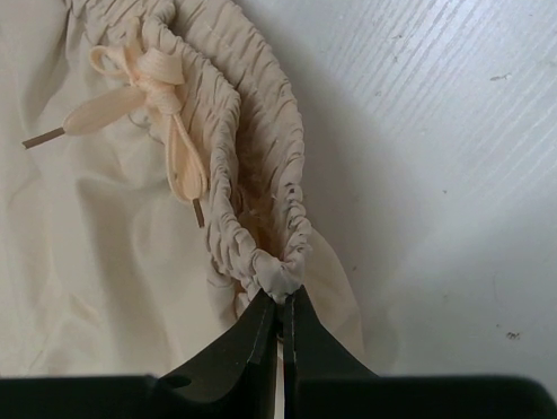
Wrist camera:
Give a pixel on an elastic waistband, and its distance along the optical axis in mm. Not visible? Then just say "N/A".
=> (241, 98), 192 mm
What's the range from the camera to the tied drawstring in mm? Digits only. Not visible? Then just say "N/A".
=> 207
